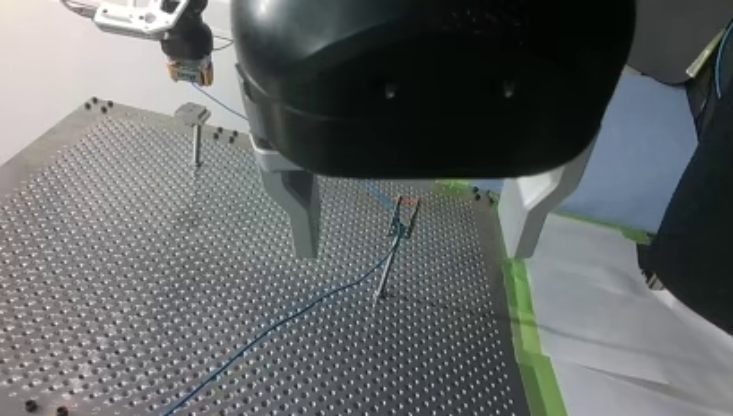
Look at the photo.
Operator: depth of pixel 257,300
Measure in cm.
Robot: 71 cm
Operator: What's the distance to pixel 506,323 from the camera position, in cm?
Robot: 79 cm
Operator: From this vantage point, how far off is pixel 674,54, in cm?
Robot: 141 cm
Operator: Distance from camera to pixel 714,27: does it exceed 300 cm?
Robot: no
